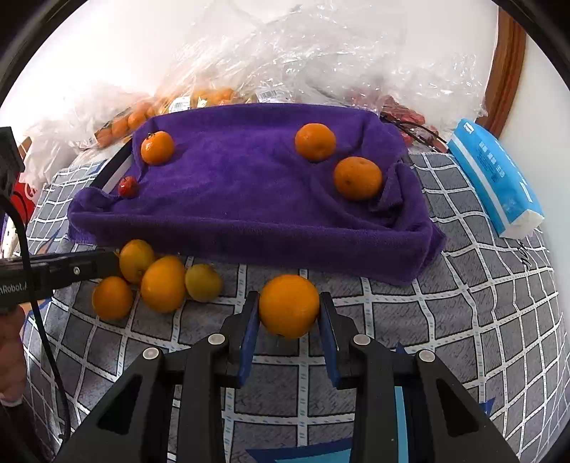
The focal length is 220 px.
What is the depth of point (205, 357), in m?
0.066
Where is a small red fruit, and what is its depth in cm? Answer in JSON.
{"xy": [129, 185], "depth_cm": 18.1}
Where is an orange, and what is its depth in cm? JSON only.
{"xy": [289, 304], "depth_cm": 9.8}
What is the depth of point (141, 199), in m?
0.187
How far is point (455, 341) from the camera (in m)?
0.107
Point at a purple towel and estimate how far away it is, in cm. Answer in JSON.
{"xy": [236, 195], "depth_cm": 18.5}
